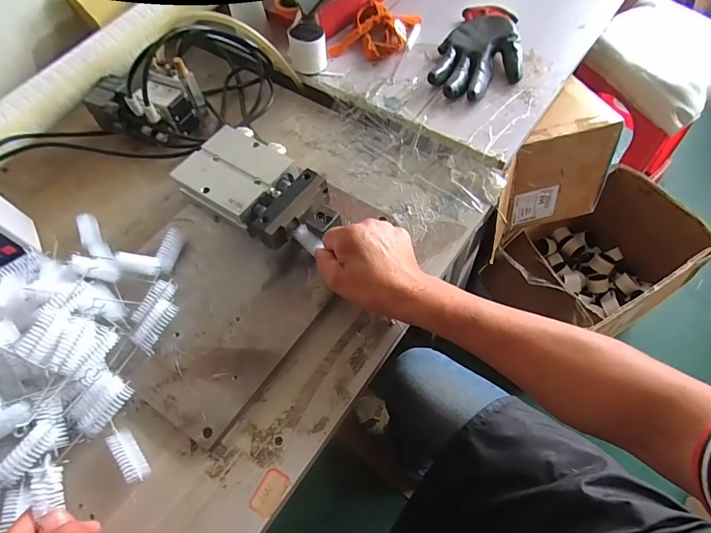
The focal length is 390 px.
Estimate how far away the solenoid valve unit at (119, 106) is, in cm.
50.5
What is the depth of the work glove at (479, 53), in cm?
56.3
